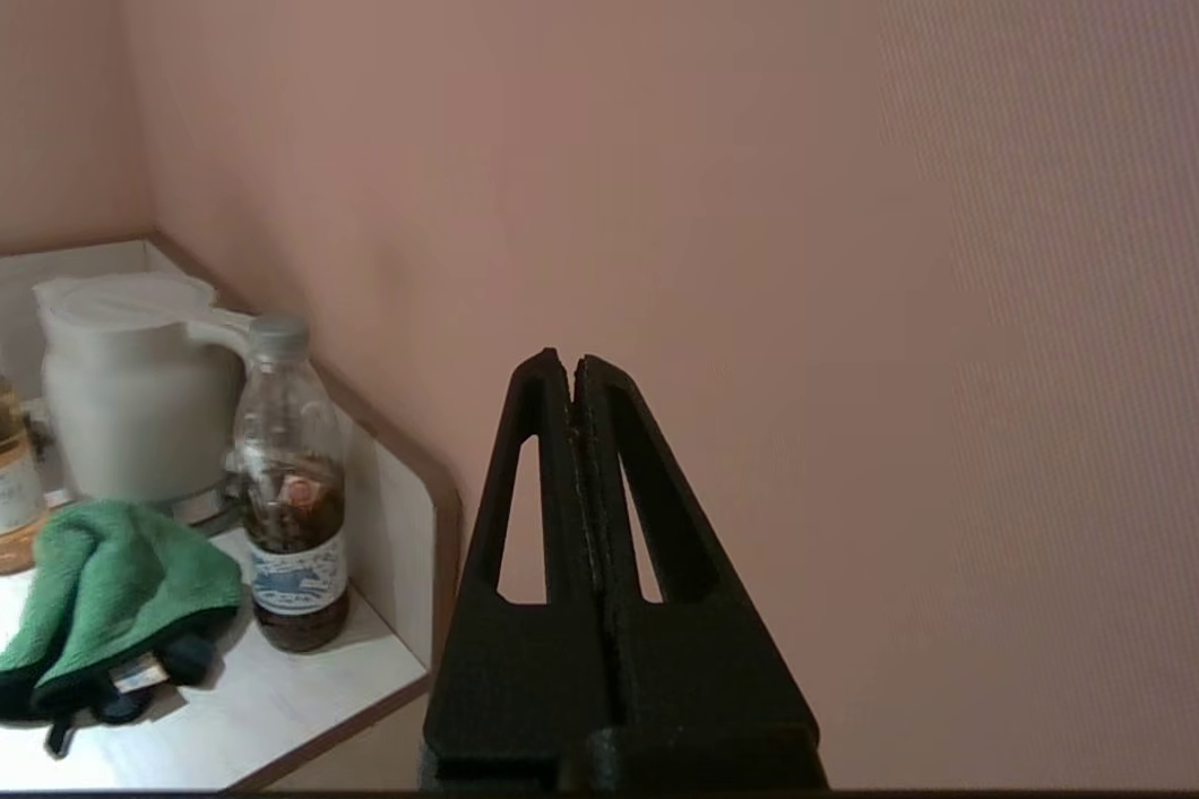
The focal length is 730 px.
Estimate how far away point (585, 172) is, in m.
0.30
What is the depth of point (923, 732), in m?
0.26
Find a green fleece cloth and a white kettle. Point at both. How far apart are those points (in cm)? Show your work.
Green fleece cloth: pixel (136, 592), depth: about 46.0 cm
White kettle: pixel (146, 354), depth: about 50.0 cm
Difference in the image plane: about 15.4 cm
Depth difference = 50.0 - 46.0 = 4.0 cm
Straight-line distance = sqrt(difference in the image plane^2 + depth difference^2) = sqrt(15.4^2 + 4.0^2) = 15.9 cm
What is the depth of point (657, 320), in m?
0.29
